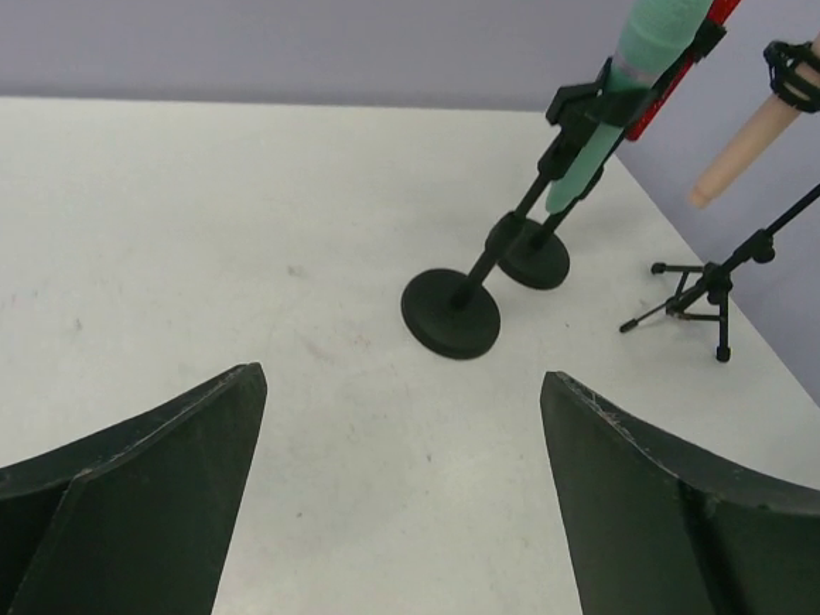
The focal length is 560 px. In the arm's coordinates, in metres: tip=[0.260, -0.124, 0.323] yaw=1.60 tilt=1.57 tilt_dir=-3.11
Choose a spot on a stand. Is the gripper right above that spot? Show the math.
Stand: pixel (451, 313)
Where the gripper would land: (251, 609)
Error right in the image ≈ 0.144 m
Error up in the image ≈ 0.286 m
Image right, in the arm's axes = (cos(yaw), sin(yaw)) = (cos(1.60), sin(1.60)) = (-0.029, 1.000)
Image up, in the arm's axes = (-sin(yaw), cos(yaw)) = (-1.000, -0.029)
Move = error right × image right + error up × image up = 0.144 × (-0.029, 1.000) + 0.286 × (-1.000, -0.029) = (-0.290, 0.136) m
New position = tip + move = (0.260, -0.124) + (-0.290, 0.136) = (-0.030, 0.012) m
Length of the move = √((-0.290)² + 0.136²) = 0.320 m
Lined up (within 0.02 m)? 0.320 ≥ 0.02, so no
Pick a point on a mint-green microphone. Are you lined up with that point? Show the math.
Mint-green microphone: pixel (670, 9)
Where the gripper would land: (251, 609)
Error right in the image ≈ 0.153 m
Error up in the image ≈ 0.284 m
Image right, in the arm's axes = (cos(yaw), sin(yaw)) = (cos(1.60), sin(1.60)) = (-0.029, 1.000)
Image up, in the arm's axes = (-sin(yaw), cos(yaw)) = (-1.000, -0.029)
Move = error right × image right + error up × image up = 0.153 × (-0.029, 1.000) + 0.284 × (-1.000, -0.029) = (-0.288, 0.145) m
New position = tip + move = (0.260, -0.124) + (-0.288, 0.145) = (-0.028, 0.021) m
Length of the move = √((-0.288)² + 0.145²) = 0.322 m
Lined up (within 0.02 m)? 0.322 ≥ 0.02, so no
